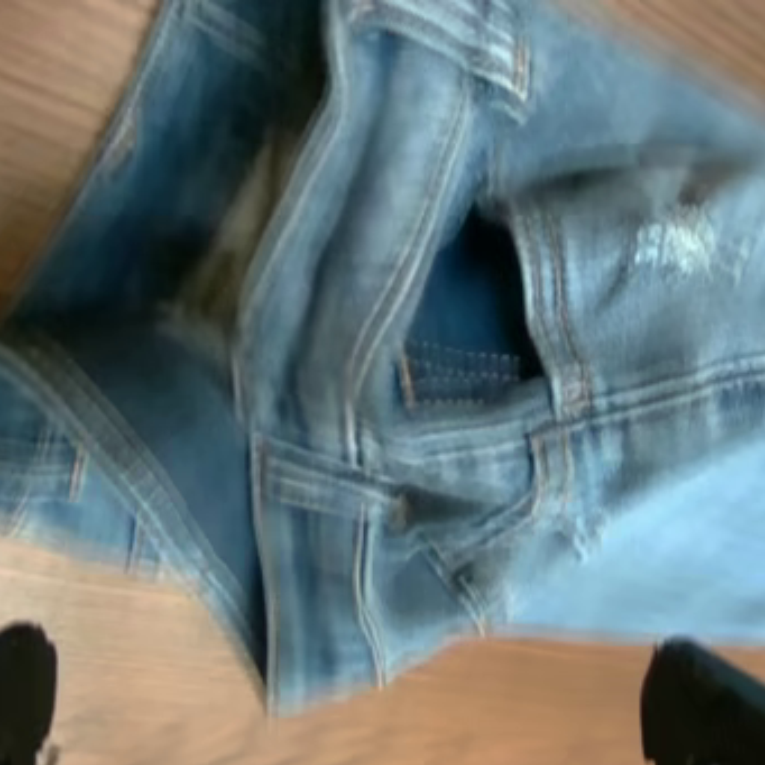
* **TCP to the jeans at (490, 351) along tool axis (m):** 0.173
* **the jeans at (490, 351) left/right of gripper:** right
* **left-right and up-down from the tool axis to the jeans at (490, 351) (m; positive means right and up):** 0.049, -0.025
